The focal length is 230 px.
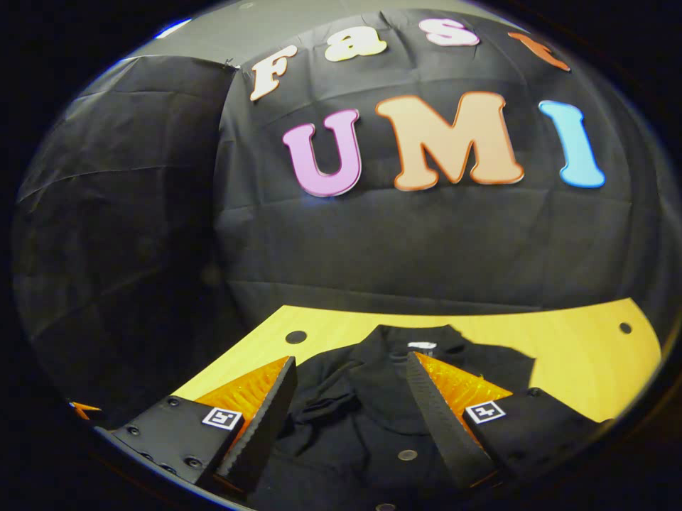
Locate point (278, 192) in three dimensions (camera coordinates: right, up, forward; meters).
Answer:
(-0.222, 0.259, 0.790)

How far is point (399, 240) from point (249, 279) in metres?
0.66

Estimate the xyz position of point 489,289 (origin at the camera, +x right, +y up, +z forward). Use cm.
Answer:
(42.6, -10.1, 57.1)

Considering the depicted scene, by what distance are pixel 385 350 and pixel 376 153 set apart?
1.900 ft

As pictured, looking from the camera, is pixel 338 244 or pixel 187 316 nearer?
pixel 338 244

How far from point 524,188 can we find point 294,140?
73.4 centimetres

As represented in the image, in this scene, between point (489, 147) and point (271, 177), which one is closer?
point (489, 147)

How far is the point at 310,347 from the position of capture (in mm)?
437

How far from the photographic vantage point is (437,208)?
23.11 inches

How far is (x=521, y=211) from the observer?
48.2 cm

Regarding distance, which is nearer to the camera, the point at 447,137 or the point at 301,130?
the point at 447,137

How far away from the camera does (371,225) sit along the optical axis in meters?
0.68

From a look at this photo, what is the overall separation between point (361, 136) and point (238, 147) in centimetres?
54.6

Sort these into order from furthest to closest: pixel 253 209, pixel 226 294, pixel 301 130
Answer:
1. pixel 226 294
2. pixel 253 209
3. pixel 301 130

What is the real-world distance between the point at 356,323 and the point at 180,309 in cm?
89.0

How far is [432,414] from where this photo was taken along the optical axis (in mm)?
79

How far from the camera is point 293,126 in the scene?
2.322 feet

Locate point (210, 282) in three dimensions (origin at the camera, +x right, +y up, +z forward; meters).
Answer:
(-0.631, -0.130, 1.002)

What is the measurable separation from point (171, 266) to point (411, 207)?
101.0cm

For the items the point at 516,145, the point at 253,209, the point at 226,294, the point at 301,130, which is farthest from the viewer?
the point at 226,294

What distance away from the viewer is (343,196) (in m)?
0.69

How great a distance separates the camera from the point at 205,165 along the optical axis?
0.97m

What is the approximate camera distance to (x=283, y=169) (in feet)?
2.50
